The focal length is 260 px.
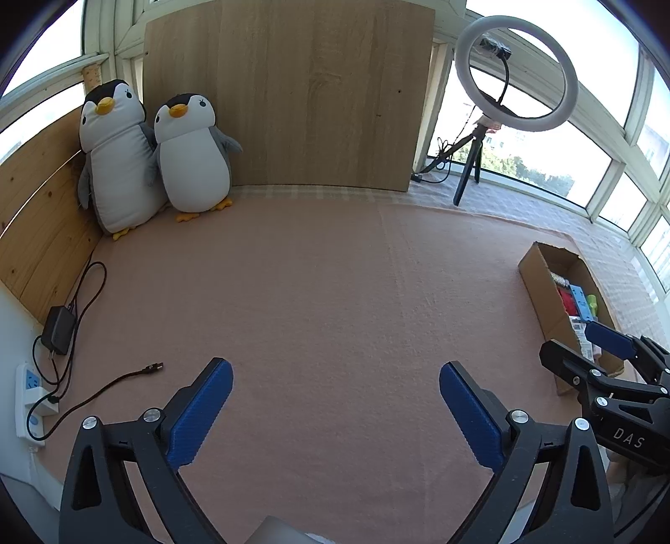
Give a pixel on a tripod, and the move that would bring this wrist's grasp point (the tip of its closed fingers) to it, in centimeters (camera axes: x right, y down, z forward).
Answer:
(477,133), offset (31.3, -37.2, 30.6)

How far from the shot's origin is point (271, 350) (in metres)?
0.27

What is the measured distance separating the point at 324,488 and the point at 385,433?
8.3cm

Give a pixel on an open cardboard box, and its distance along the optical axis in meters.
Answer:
[540,280], 0.327 meters

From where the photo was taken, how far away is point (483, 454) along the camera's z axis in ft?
0.21

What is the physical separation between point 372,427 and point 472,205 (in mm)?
517

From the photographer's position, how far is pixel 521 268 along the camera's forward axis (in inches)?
15.13

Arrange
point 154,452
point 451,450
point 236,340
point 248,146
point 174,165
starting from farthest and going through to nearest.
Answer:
point 248,146, point 174,165, point 236,340, point 451,450, point 154,452

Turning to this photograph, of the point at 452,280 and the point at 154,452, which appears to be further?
the point at 452,280

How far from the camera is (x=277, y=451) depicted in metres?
0.21

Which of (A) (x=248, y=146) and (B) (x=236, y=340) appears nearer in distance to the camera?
(B) (x=236, y=340)

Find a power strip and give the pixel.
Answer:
(29, 393)

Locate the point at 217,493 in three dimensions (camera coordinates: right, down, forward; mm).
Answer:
(-115, 201, 169)

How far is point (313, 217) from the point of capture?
0.42 m

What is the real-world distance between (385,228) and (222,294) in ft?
0.90

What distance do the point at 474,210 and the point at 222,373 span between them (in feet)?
1.90

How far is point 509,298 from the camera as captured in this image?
0.35 meters

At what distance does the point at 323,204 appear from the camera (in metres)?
0.45

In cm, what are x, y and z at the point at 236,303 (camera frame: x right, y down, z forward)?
(-12.5, 2.2, 30.6)

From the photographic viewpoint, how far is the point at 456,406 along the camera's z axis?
88 mm
